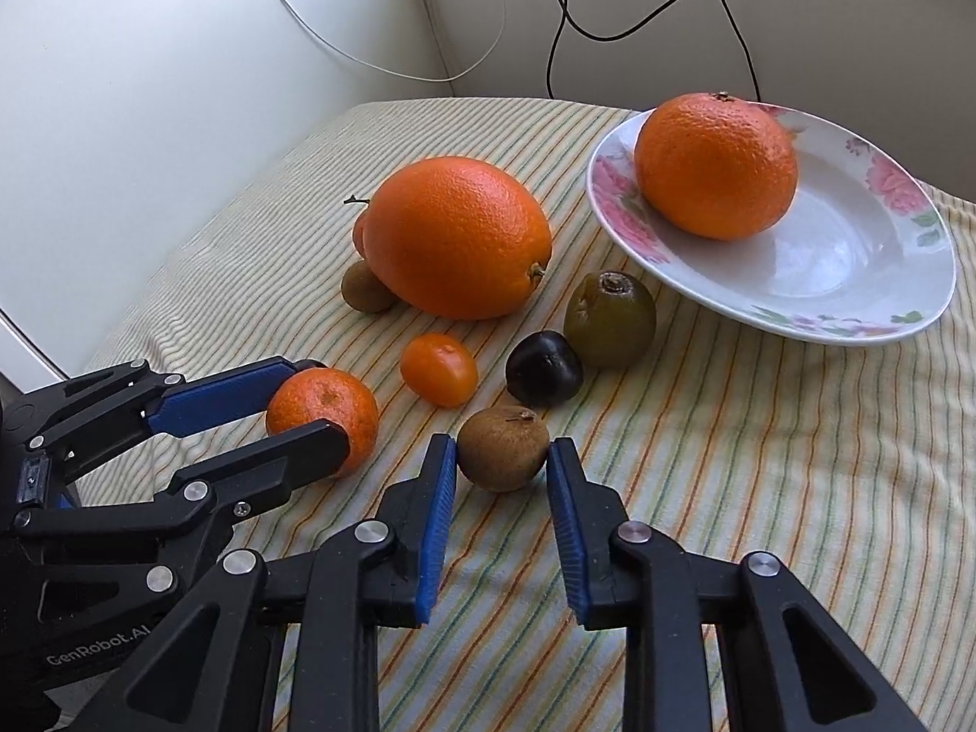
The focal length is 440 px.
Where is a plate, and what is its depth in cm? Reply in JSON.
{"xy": [856, 264], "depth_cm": 14.3}
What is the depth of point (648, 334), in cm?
14.0
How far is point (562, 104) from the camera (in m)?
0.300
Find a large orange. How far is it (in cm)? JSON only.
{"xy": [715, 162], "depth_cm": 13.7}
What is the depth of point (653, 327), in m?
0.142
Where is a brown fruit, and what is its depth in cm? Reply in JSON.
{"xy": [503, 443], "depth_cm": 11.5}
